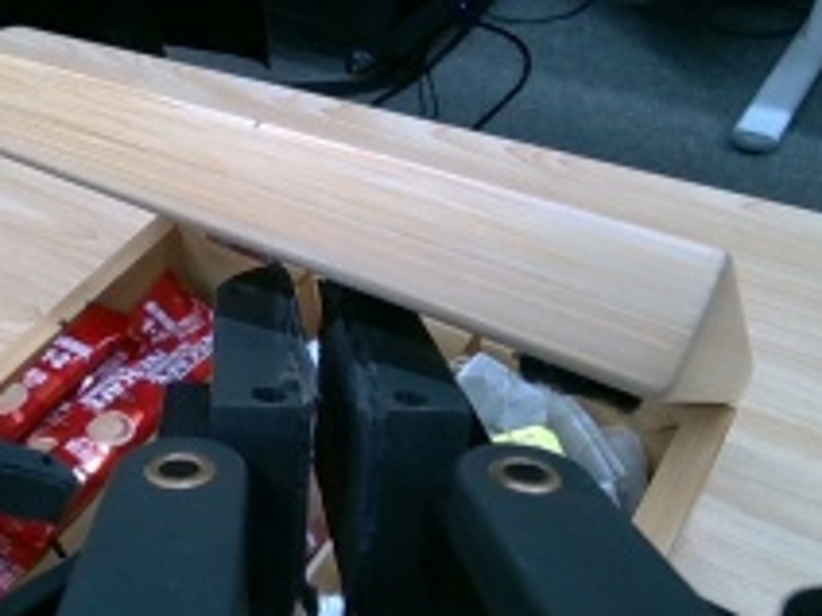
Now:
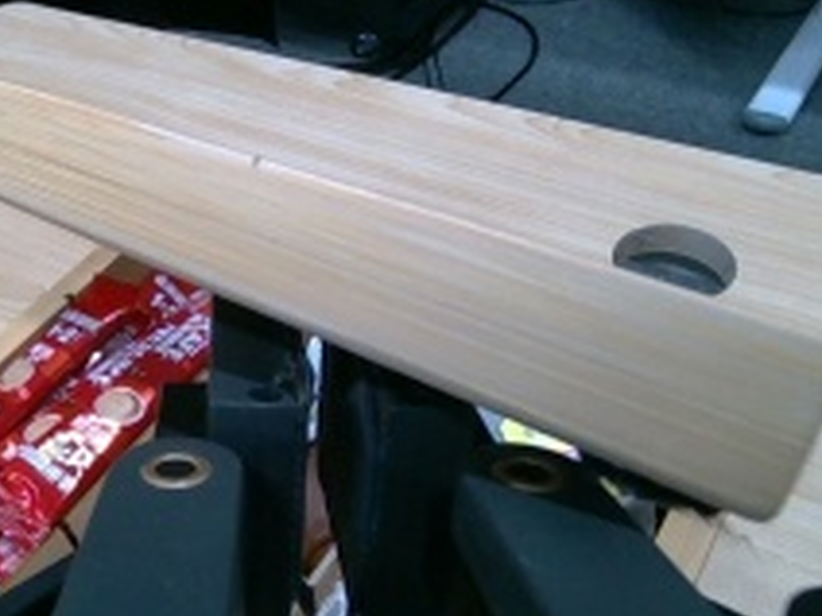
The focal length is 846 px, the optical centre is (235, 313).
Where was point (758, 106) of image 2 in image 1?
[745, 125]
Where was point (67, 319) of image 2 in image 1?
[61, 346]
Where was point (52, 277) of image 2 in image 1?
[48, 301]
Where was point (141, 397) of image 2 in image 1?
[131, 419]
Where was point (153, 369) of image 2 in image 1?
[143, 395]
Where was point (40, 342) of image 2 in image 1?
[35, 367]
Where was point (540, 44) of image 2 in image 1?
[533, 63]
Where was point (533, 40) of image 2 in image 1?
[525, 59]
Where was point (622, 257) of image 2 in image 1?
hidden
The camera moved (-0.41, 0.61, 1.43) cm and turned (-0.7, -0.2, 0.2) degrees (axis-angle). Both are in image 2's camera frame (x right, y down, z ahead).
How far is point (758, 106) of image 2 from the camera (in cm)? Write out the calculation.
Match in image 1: (745, 125)
Lens distortion: small
Without the rotation = (745, 125) rotated by (0.7, 0.2, -0.2) degrees = (750, 112)
Parallax in x = 750 - 758 = -8 px, too small to triangulate
Depth by eye ≈ 135.3 cm
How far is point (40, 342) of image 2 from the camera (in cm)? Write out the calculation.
Match in image 1: (35, 367)
Lens distortion: small
Without the rotation = (35, 367) rotated by (0.7, 0.2, -0.2) degrees = (38, 357)
Parallax in y = 357 - 342 = 15 px
Pixels from centre = 357 - 313 = 44 px
Depth = (focal length · move down - pixels from centre · move ahead) / parallax = (846 · 0.61 - 44 · 1.43) / 15 = (516.06 - 62.92) / 15 = 453.14 / 15 = 30.2 cm
